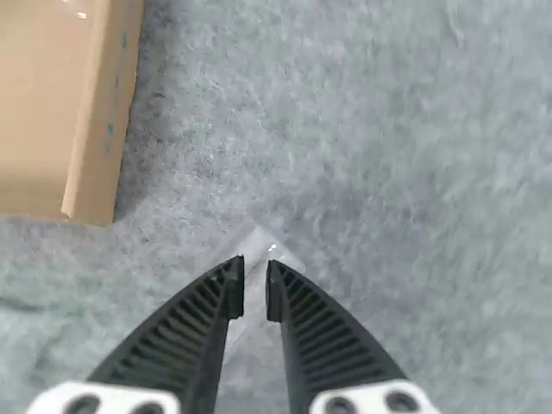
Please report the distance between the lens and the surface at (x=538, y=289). Relative to the camera, the surface at (x=538, y=289) sits at a depth of 23.9 cm.
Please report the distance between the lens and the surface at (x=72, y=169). Relative to the camera, the surface at (x=72, y=169) sits at a depth of 16.0 cm.
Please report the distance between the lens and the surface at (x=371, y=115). Relative to the camera, the surface at (x=371, y=115) sits at a depth of 24.2 cm.
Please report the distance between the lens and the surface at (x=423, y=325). Relative to the camera, the surface at (x=423, y=325) sits at a depth of 22.7 cm.
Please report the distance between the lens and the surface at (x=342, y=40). Relative to the camera, the surface at (x=342, y=40) sits at a depth of 24.7 cm.
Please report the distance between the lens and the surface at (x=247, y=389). Relative to the camera, the surface at (x=247, y=389) sits at a depth of 20.9 cm.
